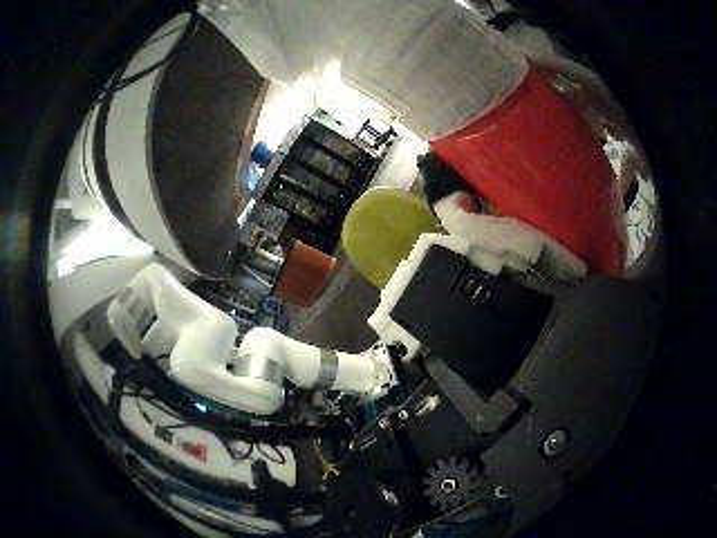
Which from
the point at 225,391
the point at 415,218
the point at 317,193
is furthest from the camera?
the point at 317,193

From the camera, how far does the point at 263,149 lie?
9.653 feet

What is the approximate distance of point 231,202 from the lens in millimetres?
2944

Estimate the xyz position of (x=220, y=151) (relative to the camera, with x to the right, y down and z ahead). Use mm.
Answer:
(-1915, -1600, 1672)

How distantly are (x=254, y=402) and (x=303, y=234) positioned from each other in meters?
3.626

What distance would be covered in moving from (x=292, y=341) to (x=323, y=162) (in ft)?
12.230

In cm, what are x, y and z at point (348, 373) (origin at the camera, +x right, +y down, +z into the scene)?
(-2.0, 24.4, 34.7)

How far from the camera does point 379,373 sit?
14.71 inches

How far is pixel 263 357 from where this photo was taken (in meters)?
0.258

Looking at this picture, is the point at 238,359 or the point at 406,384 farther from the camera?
the point at 406,384

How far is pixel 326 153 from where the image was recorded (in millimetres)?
3127

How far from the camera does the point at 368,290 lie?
2049 millimetres

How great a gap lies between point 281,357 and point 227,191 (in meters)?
3.586

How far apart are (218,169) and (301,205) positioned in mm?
1778

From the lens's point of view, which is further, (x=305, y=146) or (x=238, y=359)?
(x=305, y=146)

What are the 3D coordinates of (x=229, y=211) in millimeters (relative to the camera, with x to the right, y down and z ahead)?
(-2764, -1160, 3067)

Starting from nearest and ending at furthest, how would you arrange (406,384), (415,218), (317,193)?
(406,384), (415,218), (317,193)

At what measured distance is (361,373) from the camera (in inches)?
14.34

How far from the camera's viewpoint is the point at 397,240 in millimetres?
748

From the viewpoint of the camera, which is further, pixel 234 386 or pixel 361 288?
pixel 361 288

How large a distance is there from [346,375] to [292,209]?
359.8cm

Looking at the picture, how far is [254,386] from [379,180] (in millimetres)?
3455

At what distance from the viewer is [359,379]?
0.356 metres
